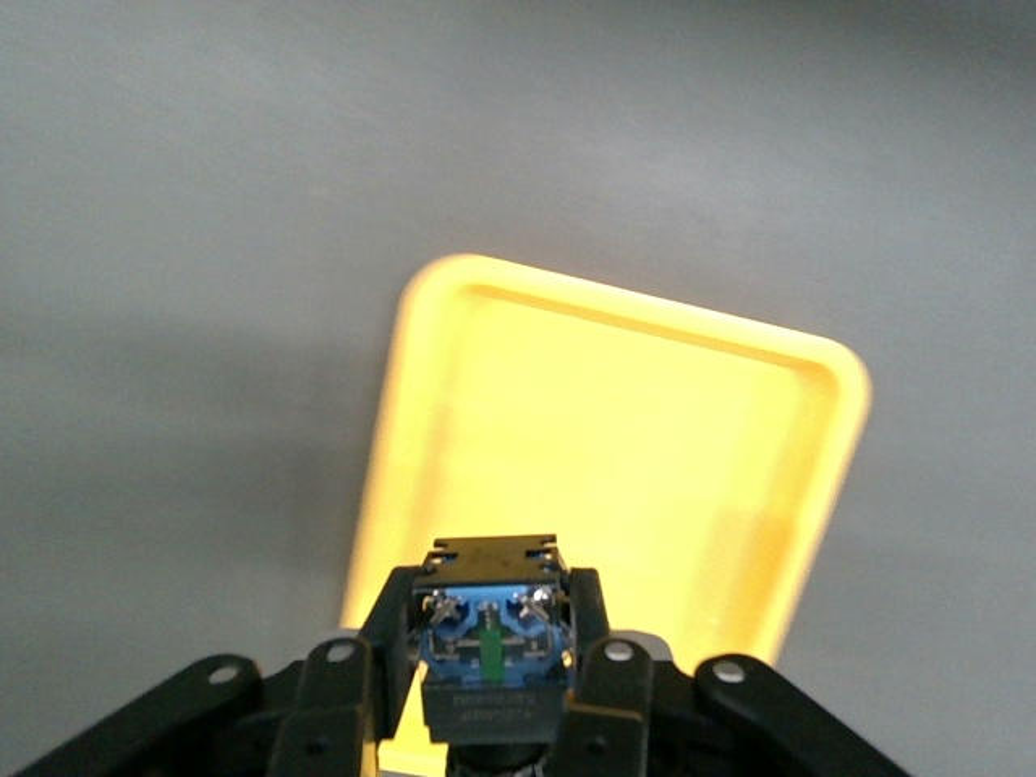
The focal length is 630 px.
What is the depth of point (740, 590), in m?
0.406
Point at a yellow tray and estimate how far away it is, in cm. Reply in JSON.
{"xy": [674, 437], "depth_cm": 38.5}
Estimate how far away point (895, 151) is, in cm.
35.2
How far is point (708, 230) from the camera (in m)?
0.358
